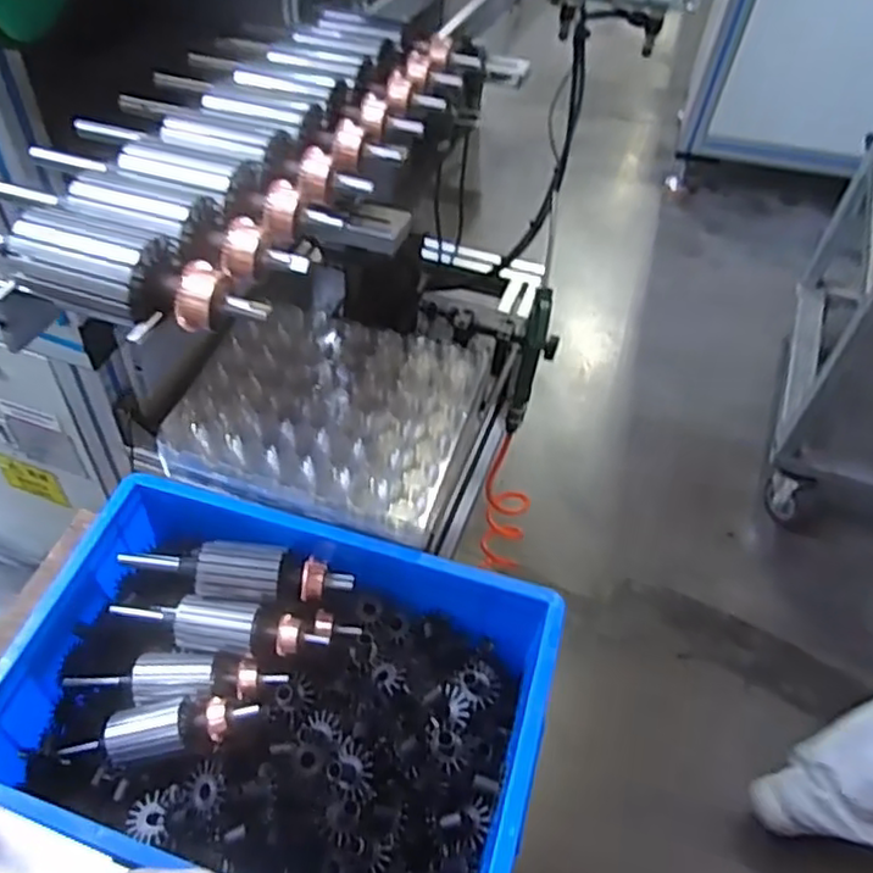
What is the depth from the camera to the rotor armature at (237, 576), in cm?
75.4
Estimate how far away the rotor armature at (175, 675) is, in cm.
76.7
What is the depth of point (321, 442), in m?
0.83
